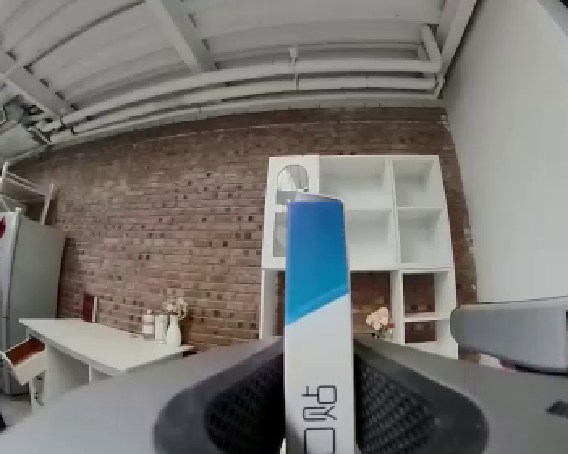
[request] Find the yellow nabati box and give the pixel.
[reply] Not found.
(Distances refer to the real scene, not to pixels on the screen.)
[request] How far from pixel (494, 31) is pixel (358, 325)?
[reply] 2.02m.
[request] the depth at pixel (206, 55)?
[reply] 1.72m.
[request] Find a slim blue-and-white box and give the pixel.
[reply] (317, 332)
